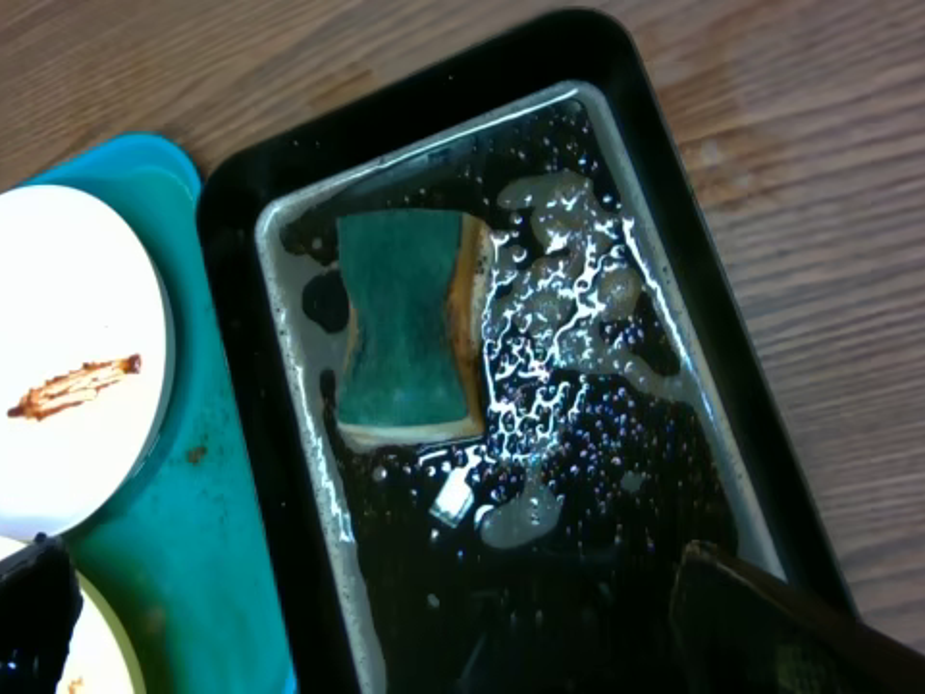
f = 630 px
(1) Would a move to the left bring the gripper in line with the sponge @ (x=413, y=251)?
a. Yes
b. No
Solution: b
(2) What is the separation between the fingertips and the black tray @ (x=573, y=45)?
a. 8.8 in
b. 14.7 in
c. 24.7 in
Solution: a
(3) Measured only along the gripper's pointing direction, how far away from the fingertips is the sponge?
a. 6.6 in
b. 14.5 in
Solution: a
